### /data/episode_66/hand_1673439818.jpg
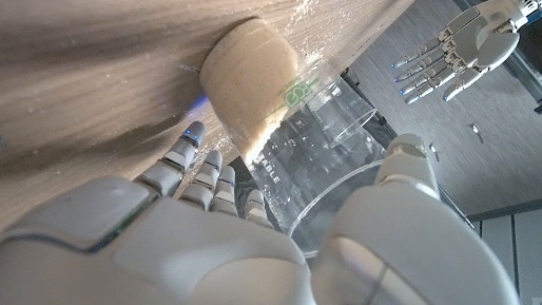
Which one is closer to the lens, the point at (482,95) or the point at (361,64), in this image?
point at (482,95)
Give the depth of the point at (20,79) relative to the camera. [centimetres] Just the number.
7
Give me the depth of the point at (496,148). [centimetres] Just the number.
184
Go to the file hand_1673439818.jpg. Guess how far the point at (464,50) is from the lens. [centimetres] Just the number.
46
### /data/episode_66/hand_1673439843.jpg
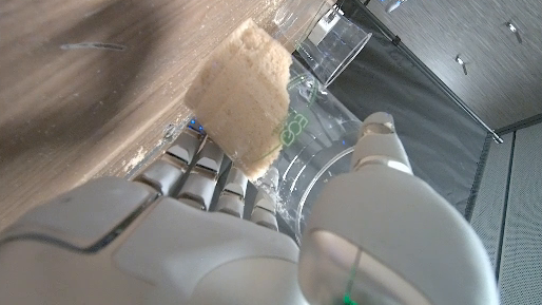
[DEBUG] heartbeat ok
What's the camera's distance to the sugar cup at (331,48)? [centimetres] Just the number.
35
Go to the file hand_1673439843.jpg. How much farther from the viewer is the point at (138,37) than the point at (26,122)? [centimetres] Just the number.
3
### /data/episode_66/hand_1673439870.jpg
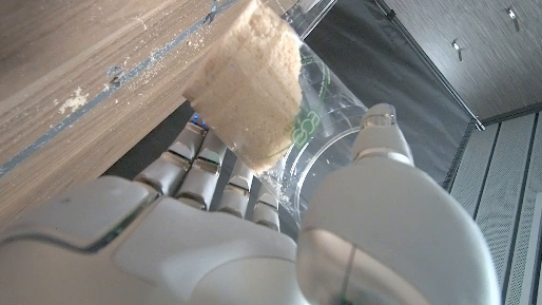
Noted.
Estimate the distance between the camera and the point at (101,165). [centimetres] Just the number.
44
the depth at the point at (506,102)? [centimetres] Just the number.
189
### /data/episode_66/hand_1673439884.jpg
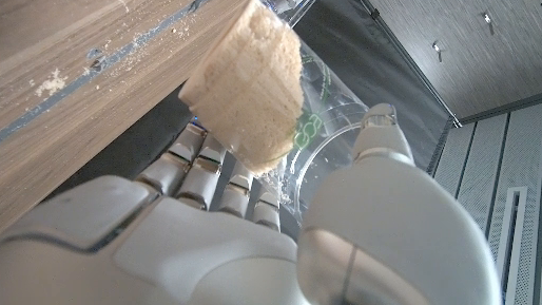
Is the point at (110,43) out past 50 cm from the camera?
no
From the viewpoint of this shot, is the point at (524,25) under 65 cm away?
no
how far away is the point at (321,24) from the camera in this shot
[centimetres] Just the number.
89
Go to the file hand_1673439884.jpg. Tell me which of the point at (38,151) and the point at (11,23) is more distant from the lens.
point at (38,151)
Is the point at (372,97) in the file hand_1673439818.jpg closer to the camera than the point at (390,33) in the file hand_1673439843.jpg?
no
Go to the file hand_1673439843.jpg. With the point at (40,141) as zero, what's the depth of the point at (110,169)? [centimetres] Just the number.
10
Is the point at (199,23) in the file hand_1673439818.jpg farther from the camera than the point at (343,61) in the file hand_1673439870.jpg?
no
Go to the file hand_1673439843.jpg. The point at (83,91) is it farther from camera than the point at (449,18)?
no
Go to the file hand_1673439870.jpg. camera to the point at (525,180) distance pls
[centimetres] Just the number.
151
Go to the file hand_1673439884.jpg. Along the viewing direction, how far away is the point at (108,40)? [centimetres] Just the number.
26
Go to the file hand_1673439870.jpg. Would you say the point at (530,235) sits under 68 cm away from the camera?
no
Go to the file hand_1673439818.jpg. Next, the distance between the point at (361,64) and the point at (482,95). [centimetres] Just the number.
86
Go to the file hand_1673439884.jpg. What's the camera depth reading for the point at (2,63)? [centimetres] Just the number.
18
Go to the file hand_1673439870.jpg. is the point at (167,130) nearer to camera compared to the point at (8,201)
no
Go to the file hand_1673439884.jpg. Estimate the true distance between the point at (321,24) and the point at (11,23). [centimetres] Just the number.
89
